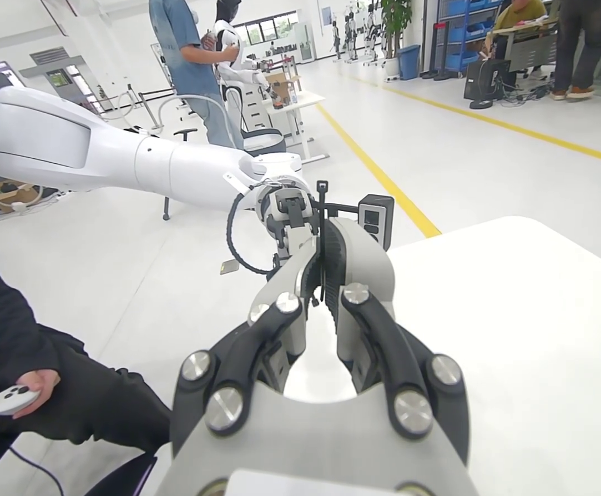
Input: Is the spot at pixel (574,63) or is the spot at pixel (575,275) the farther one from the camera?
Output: the spot at pixel (574,63)
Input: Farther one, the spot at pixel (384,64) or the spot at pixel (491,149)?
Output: the spot at pixel (384,64)
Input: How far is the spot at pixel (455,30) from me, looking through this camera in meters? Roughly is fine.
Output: 3.5 meters
